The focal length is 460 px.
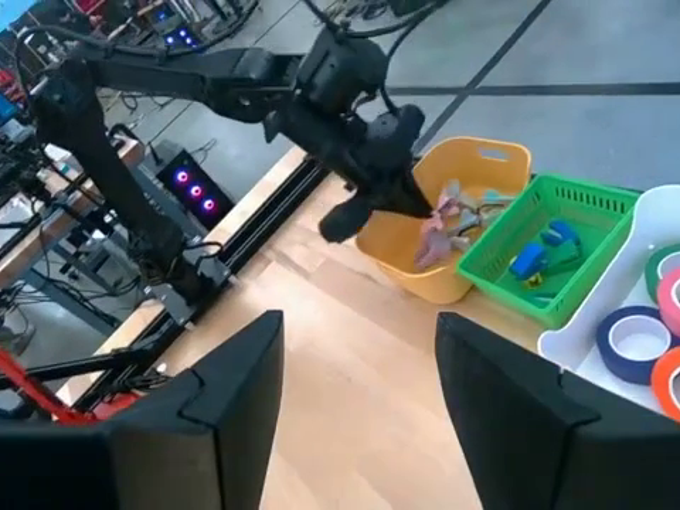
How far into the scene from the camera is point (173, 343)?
779mm

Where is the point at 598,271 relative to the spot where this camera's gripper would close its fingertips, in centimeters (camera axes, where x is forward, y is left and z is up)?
(31.1, -22.6, 0.3)

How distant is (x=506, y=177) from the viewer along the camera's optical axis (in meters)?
0.576

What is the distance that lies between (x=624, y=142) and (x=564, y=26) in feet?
3.311

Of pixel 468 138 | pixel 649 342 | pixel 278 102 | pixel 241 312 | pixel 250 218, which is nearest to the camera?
pixel 649 342

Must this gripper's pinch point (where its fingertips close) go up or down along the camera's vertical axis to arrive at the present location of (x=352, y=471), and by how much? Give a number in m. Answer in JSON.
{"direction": "down", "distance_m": 0.202}

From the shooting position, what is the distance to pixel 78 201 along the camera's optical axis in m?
1.757

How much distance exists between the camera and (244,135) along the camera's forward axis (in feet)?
11.858

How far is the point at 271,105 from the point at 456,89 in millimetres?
2237

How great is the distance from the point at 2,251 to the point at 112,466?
2215 mm

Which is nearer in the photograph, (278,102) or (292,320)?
(278,102)

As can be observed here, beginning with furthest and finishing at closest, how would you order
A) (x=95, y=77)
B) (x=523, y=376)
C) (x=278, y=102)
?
(x=95, y=77)
(x=278, y=102)
(x=523, y=376)

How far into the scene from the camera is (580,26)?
7.414 ft

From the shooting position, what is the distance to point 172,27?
5.179 metres

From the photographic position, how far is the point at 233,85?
1.523 feet

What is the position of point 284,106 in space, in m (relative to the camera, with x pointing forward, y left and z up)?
(0.465, 0.057, 0.151)

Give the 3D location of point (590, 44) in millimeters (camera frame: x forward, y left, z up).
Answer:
(2122, -1137, 958)

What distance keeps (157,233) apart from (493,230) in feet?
1.611

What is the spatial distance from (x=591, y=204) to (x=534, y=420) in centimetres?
48.7

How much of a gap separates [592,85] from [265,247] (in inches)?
69.61

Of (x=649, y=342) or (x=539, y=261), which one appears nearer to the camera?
(x=649, y=342)

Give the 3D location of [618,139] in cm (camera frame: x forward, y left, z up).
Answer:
(168.6, -100.2, 41.6)

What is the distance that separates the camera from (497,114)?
84.52 inches

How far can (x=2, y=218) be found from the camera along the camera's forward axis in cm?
196.7

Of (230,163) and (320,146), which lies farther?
(230,163)

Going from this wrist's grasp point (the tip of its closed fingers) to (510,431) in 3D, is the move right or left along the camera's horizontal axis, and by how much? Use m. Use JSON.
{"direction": "right", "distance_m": 0.021}

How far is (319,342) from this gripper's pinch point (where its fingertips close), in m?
0.509
